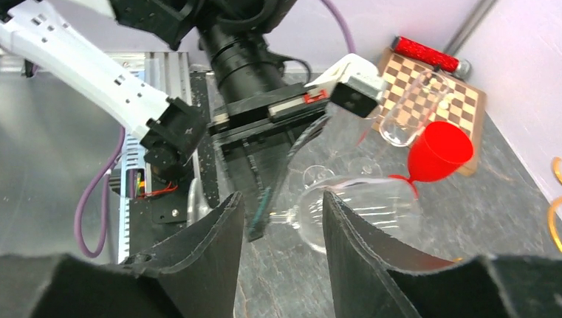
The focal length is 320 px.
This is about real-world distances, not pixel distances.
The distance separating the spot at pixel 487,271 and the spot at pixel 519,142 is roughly 90.7 centimeters.
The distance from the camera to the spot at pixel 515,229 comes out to 62.5 centimeters.
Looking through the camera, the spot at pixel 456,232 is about 59.7 centimeters away.
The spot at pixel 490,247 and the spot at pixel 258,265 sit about 44.4 centimeters from each other.
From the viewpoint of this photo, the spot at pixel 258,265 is 49.6 centimeters away.
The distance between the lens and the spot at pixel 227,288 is 10.6 centimeters.
